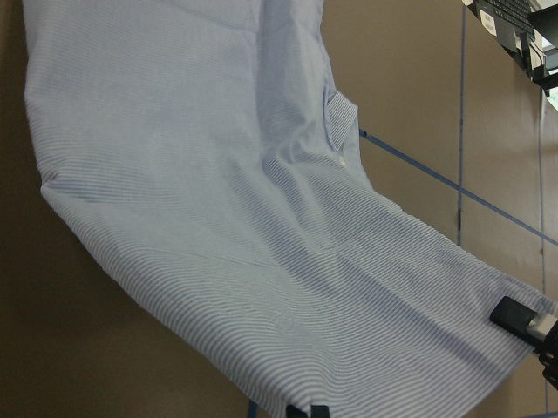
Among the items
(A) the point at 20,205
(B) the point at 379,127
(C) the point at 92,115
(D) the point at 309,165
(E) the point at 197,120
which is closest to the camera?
(A) the point at 20,205

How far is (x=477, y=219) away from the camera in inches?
28.89

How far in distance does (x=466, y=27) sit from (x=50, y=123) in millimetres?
803

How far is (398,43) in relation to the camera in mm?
630

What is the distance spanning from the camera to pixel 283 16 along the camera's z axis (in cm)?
45.3

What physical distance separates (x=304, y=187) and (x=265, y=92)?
11.2 cm

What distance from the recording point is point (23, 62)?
291 mm

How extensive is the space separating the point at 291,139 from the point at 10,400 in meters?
0.319

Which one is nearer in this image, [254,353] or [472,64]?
[254,353]

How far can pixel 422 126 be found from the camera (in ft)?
2.119

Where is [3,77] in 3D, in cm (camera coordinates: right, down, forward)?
(-19.3, -9.4, 28.2)

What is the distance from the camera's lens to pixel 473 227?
722 mm

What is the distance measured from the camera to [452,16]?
2.520ft

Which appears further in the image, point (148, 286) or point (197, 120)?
point (197, 120)

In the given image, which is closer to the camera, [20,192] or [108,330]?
[20,192]

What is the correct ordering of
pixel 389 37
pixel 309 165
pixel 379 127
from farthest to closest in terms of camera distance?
pixel 389 37, pixel 379 127, pixel 309 165

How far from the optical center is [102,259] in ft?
0.806

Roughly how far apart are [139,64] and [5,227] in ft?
0.532

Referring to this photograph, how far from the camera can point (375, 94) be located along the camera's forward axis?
1.880 feet

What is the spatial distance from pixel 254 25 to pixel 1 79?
25.0 centimetres

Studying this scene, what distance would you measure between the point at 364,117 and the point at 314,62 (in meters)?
0.117

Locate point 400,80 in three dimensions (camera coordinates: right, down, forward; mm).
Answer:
(186, -201, 622)

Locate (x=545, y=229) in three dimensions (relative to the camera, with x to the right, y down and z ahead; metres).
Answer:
(0.631, 0.043, 0.959)
